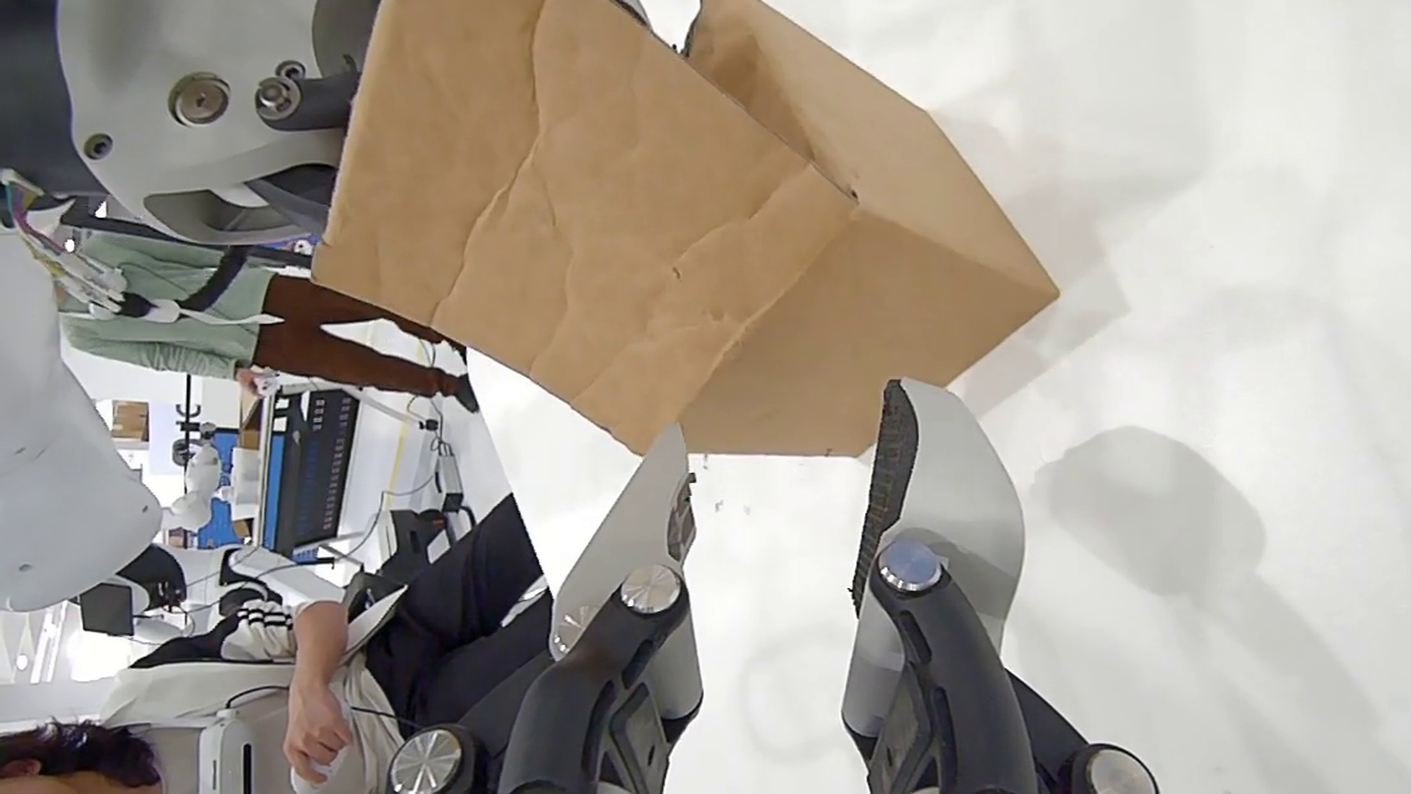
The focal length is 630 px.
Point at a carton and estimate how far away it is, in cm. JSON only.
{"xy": [622, 200], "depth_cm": 11.5}
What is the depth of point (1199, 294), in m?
0.132
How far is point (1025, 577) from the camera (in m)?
0.158
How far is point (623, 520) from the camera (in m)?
0.103
